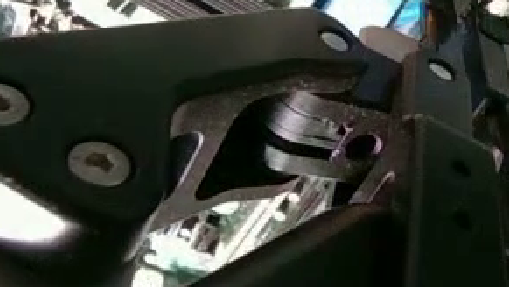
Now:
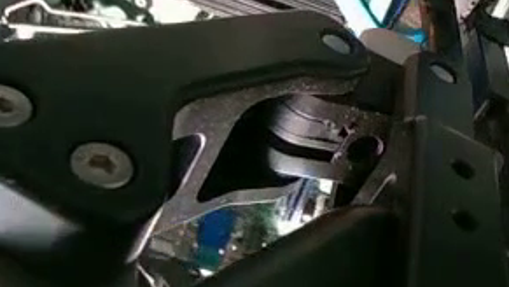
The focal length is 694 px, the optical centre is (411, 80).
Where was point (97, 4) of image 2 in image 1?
out of view
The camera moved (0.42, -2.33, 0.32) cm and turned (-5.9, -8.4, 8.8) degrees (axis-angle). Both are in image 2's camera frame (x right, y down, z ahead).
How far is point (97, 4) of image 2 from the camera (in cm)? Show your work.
Match in image 1: out of view, so can't triangulate
Depth ≈ 35.6 cm
